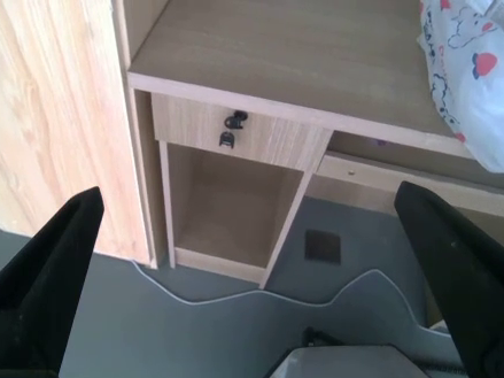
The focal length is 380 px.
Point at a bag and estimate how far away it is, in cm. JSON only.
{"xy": [502, 91], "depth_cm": 43.6}
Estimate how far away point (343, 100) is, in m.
0.55
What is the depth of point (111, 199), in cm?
83.1
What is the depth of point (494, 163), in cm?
48.6
